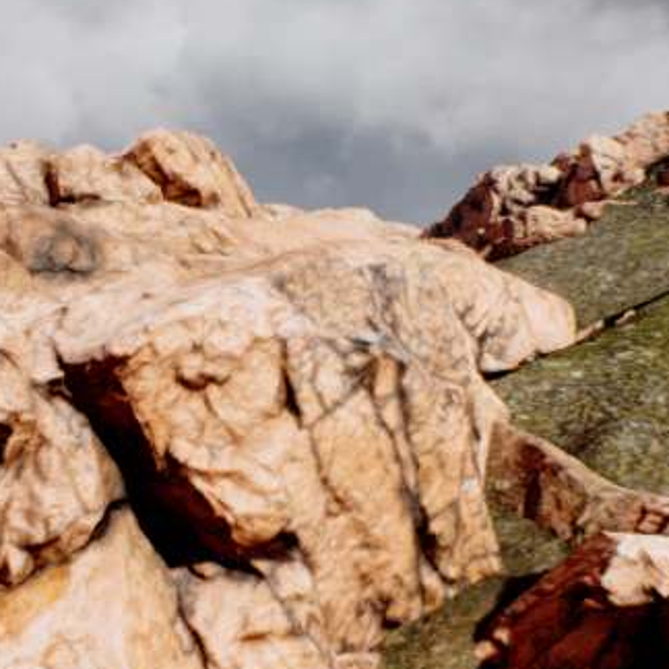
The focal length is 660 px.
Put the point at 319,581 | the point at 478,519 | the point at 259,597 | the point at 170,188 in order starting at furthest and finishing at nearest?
the point at 170,188
the point at 478,519
the point at 319,581
the point at 259,597

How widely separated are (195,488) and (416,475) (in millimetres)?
9692

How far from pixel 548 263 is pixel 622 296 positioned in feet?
40.4

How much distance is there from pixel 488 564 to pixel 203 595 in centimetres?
1440

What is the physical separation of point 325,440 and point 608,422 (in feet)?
72.4

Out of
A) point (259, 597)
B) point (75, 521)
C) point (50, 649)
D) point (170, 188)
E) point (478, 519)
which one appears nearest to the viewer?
point (50, 649)

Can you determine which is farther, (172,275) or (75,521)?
(172,275)

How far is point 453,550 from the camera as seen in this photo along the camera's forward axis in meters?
29.1

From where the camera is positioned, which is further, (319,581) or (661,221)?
(661,221)

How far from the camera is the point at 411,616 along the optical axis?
28.1m

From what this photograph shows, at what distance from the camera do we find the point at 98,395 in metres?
21.5

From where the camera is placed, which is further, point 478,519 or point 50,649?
point 478,519

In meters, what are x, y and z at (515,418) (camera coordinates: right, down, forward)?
(10.70, 5.27, 42.98)

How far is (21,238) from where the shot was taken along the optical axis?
1198 inches

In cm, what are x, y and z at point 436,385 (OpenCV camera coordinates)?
(396, 215, 2822)

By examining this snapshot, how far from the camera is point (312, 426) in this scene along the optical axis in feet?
77.8

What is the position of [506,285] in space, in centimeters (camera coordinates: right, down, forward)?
(1218, -342, 5196)

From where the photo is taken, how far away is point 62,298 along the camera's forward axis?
2727 cm

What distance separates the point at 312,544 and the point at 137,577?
6.30 metres

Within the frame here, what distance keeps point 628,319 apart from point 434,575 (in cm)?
3273

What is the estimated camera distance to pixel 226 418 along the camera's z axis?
22.7m

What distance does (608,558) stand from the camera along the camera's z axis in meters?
25.6

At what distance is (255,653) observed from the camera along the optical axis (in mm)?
20889
